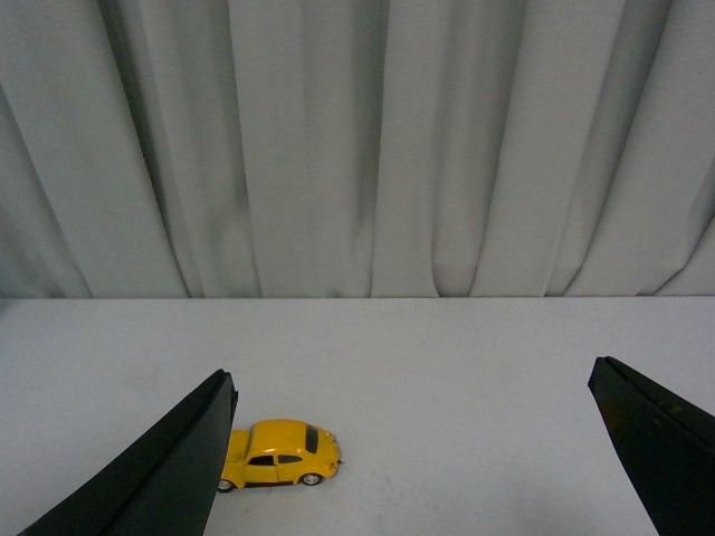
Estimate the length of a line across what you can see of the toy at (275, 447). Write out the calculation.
Actual size ≈ 5.0 cm
Opposite edges: (273, 420), (278, 485)
Size in the image = √((278 - 273)² + (485 - 420)²) = 65 px
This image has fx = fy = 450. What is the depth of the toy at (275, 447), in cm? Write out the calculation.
Distance = focal length · actual size / size in the image = 450 · 5.0 / 65 = 34.6 cm
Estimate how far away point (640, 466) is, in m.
0.09
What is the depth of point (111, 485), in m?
0.07
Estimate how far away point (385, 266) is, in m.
0.55
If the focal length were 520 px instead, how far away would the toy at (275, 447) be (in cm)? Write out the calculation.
Distance = focal length · actual size / size in the image = 520 · 5.0 / 65 = 40.0 cm
